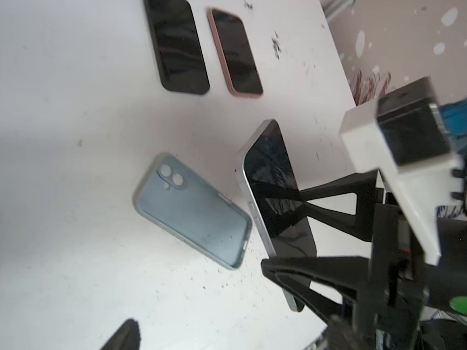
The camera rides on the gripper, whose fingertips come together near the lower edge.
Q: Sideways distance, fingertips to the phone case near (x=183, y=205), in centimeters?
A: Measured left/right from the fingertips, the phone case near (x=183, y=205) sits 5.3 cm left.
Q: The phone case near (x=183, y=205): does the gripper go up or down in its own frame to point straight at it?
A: In gripper coordinates, pointing straight at the phone case near (x=183, y=205) requires the gripper to move down.
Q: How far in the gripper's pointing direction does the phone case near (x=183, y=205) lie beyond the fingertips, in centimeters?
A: The forward offset of the phone case near (x=183, y=205) from the gripper's fingertips along the approach axis is 21.4 cm.
